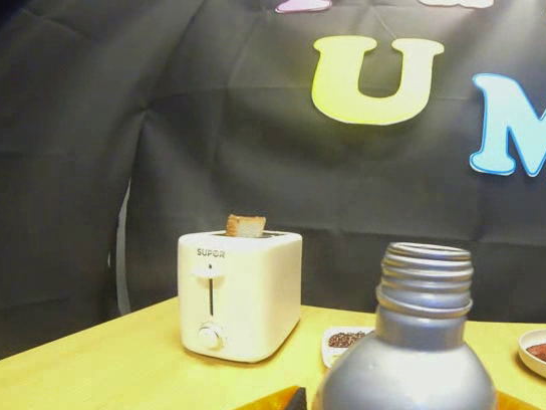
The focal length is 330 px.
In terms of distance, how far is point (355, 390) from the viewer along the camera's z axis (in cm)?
8.1

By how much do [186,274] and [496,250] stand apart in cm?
58.3

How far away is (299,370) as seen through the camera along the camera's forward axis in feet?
1.112

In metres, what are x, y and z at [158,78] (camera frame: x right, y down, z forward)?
(-0.384, -0.440, 0.897)

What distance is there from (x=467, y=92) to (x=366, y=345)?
745 mm

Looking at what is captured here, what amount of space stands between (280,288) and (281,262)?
0.039 metres

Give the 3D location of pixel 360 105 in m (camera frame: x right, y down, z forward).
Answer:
(0.177, -0.262, 0.695)

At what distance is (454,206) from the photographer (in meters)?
0.596

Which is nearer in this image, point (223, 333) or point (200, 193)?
point (223, 333)

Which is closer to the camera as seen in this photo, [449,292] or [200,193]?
[449,292]

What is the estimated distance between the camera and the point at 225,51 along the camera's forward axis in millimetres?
859

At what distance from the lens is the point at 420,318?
0.082m

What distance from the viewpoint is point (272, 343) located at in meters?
0.377

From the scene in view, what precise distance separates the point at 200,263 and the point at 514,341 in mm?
484

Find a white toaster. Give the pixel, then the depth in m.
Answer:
(238,294), 0.362 m

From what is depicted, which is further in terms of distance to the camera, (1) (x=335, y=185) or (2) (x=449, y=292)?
(1) (x=335, y=185)

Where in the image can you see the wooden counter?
(69, 395)

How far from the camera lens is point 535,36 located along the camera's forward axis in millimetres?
581

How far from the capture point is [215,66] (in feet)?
2.813
